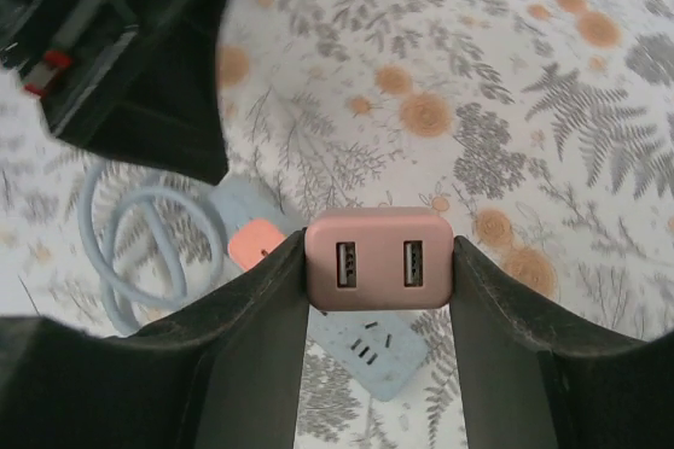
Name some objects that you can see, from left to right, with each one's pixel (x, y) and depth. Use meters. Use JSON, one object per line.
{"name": "orange plastic object", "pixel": [250, 245], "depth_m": 0.255}
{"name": "gray power strip", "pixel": [378, 349], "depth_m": 0.283}

